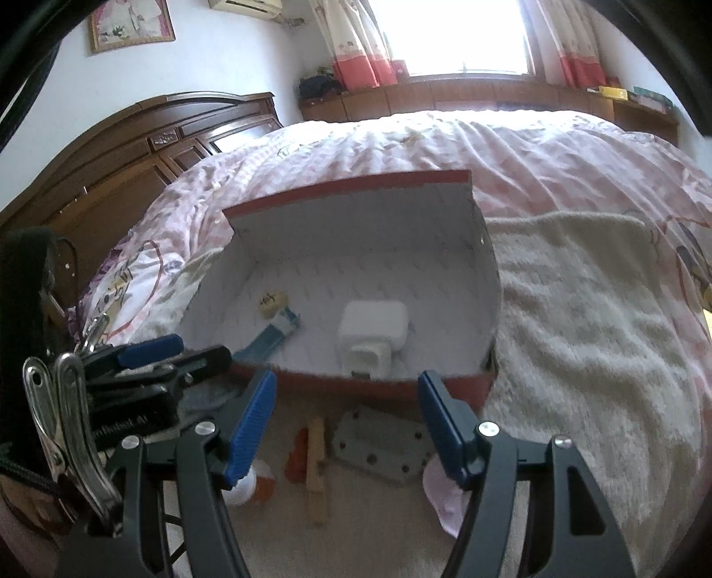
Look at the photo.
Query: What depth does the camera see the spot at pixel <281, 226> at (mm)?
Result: 292 mm.
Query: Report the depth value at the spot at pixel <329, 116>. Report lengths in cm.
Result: 197.5 cm.
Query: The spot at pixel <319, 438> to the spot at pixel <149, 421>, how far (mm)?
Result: 113 mm.
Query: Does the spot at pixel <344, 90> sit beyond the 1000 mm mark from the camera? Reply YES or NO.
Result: YES.
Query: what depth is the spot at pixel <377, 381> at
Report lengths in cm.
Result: 14.5 cm.
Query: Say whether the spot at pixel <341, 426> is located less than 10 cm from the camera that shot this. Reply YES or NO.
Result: NO.
